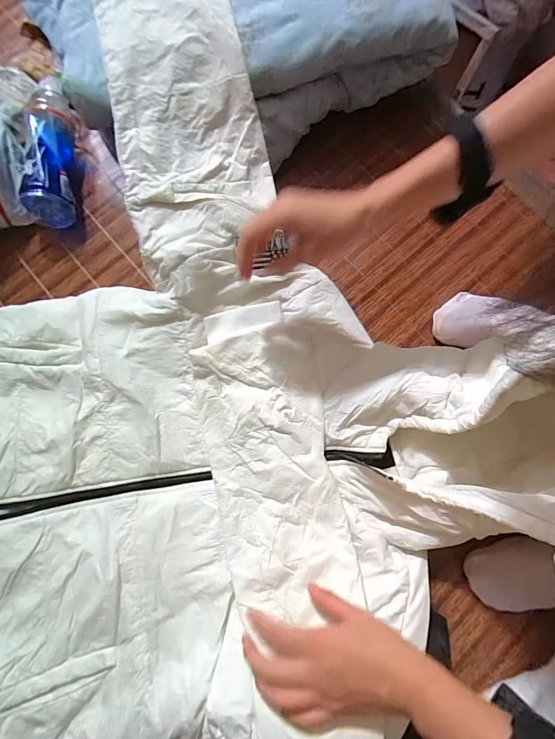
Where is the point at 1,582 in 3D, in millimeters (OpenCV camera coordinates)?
(-331, 255, 429)

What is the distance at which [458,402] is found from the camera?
41.3 centimetres

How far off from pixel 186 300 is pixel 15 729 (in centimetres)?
52.2

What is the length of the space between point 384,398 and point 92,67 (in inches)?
21.82

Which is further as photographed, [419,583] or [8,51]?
[8,51]

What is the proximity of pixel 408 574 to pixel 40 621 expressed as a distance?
438 millimetres

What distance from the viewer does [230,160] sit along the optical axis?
46.8 centimetres

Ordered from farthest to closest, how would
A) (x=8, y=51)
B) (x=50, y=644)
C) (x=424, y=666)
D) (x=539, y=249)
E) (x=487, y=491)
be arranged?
(x=8, y=51) > (x=539, y=249) > (x=50, y=644) > (x=487, y=491) > (x=424, y=666)

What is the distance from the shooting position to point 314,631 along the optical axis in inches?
13.82

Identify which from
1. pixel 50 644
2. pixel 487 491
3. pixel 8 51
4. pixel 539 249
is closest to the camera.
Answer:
pixel 487 491

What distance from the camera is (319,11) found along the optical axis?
42.8cm

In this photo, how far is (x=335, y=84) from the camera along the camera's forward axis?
1.585 ft

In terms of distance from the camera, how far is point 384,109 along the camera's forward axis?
534mm

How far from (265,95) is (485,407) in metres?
0.47

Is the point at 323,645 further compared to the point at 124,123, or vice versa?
the point at 124,123

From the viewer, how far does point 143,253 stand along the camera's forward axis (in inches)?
18.28

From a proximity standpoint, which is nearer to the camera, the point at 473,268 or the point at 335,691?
the point at 335,691

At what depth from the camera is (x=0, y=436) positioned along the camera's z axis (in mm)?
461

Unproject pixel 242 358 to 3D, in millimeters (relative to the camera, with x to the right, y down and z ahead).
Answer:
(-45, -15, 468)

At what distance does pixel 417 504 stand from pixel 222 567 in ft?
0.81

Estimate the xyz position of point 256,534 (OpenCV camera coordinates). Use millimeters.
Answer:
(-26, 203, 440)

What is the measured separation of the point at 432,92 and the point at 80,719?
92.8cm

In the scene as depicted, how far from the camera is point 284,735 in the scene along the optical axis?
0.35m
